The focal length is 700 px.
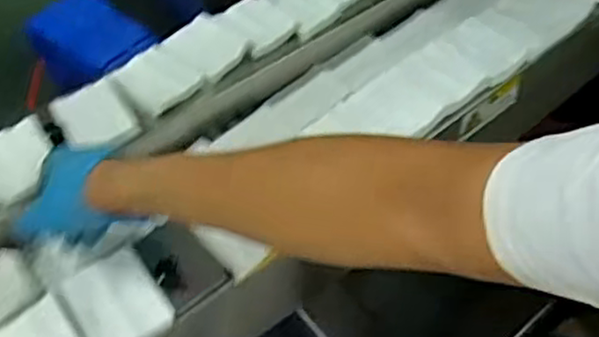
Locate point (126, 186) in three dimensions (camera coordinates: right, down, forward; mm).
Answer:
(-135, 13, 557)

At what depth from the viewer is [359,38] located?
895mm

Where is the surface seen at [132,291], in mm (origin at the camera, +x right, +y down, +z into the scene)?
(-147, 107, 639)

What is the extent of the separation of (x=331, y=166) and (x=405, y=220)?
2.46 inches

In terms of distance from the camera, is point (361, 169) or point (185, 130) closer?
point (361, 169)

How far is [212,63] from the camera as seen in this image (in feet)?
2.641

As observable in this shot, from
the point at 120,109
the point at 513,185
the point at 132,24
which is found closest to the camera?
the point at 513,185

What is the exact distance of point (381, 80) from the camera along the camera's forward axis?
31.14 inches

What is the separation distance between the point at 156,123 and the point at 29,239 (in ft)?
0.574

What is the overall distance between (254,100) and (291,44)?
0.083 metres

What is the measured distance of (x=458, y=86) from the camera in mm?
750

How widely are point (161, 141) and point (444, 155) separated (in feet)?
1.347

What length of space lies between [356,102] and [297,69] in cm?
12.5

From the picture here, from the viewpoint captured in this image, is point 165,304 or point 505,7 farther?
point 505,7

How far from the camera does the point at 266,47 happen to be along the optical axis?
82.7 cm

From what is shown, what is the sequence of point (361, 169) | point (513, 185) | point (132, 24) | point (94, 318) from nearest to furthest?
point (513, 185)
point (361, 169)
point (94, 318)
point (132, 24)

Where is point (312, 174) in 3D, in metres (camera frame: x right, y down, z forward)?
(0.009, 0.003, 0.479)

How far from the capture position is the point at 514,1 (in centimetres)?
84.9

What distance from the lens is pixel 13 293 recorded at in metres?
0.703

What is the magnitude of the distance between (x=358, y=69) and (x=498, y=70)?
18.2 cm

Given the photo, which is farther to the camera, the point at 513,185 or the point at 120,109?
the point at 120,109

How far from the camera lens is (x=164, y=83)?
2.561 feet

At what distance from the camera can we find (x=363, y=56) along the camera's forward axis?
885 mm
